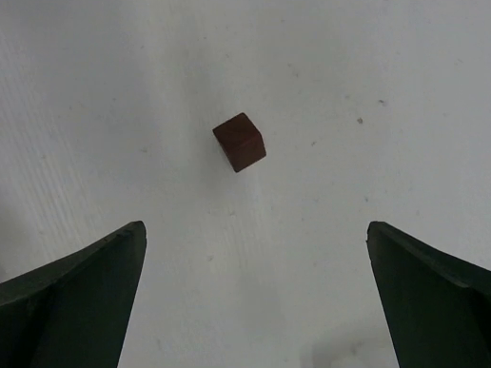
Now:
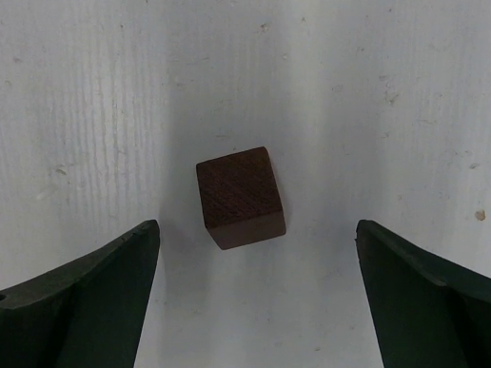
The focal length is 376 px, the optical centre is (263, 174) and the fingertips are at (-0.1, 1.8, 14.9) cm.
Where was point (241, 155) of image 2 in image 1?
[233, 119]
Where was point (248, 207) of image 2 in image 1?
[241, 136]
